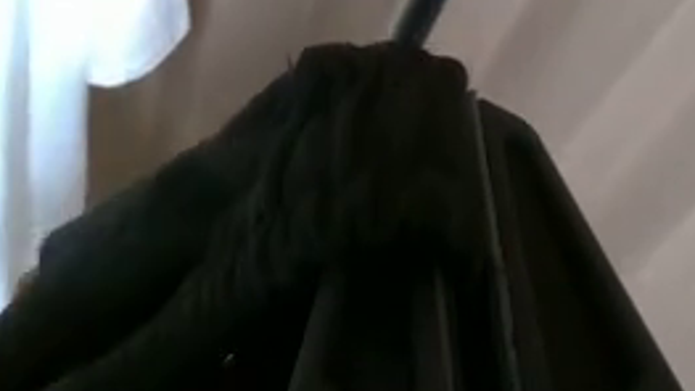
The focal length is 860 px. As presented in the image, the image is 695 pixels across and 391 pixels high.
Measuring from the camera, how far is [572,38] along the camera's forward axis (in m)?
0.886

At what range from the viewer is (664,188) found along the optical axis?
3.147 feet

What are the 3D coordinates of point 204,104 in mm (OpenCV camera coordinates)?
(-180, -119, 1122)

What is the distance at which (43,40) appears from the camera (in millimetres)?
770

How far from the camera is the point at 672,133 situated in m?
0.908

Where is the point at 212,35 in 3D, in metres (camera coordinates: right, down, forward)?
(-0.156, -0.190, 1.027)

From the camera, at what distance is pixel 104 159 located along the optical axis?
1292 millimetres

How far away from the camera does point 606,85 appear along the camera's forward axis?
0.887 metres

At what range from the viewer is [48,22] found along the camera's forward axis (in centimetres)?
75.7

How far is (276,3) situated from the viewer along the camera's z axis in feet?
3.308

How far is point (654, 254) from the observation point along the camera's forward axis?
1029 millimetres
